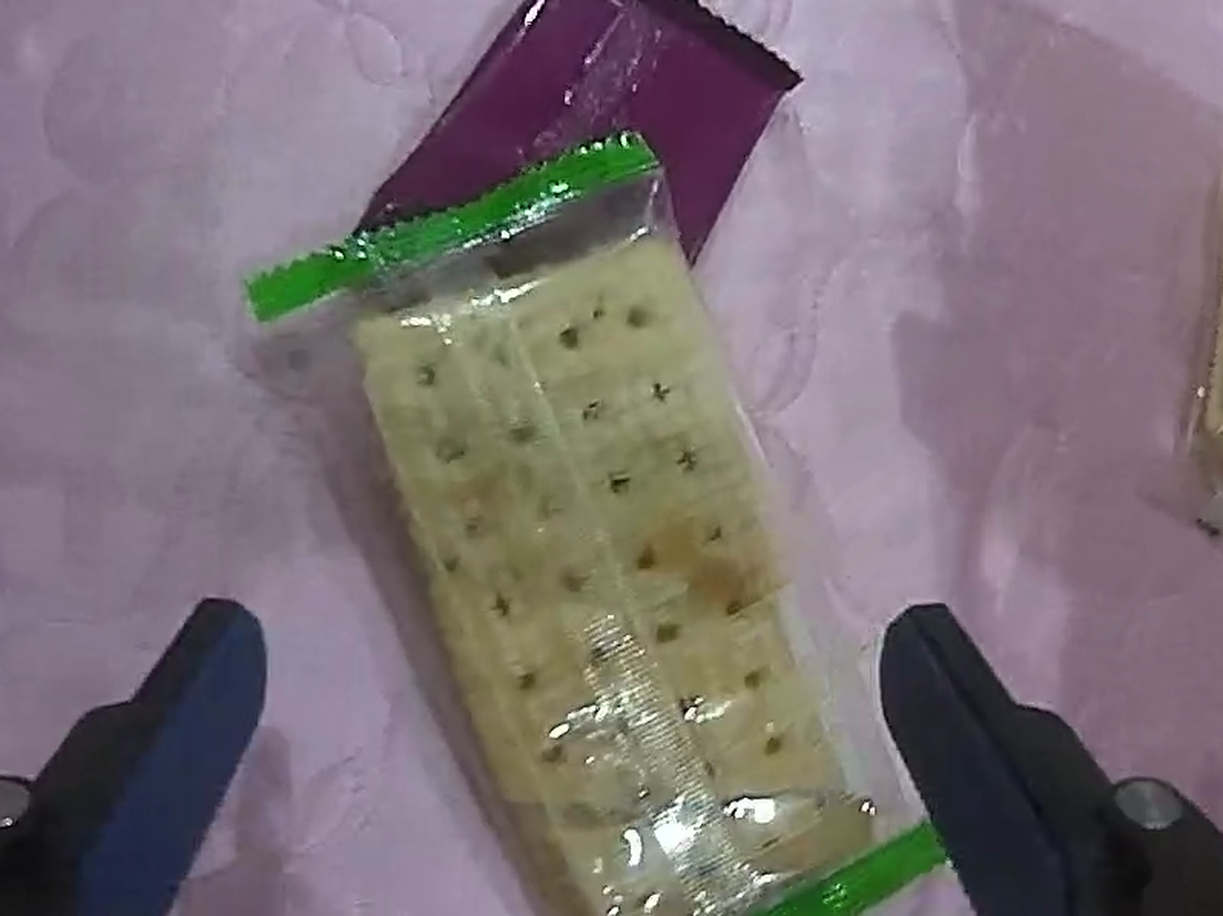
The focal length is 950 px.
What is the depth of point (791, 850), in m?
0.13
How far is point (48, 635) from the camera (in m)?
0.12
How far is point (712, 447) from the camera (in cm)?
13.9
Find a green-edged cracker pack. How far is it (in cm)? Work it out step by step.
Location: (583, 539)
Endpoints: (447, 660), (771, 512)
Size in the image = sqrt((771 - 447)**2 + (660 - 512)**2) = 356 px
True size ~ 5.3 cm
Distance from the camera = focal length * true size / size in the image = 950 * 5.3 / 356 = 14.1 cm
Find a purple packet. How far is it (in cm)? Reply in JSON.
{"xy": [629, 79], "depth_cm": 15.6}
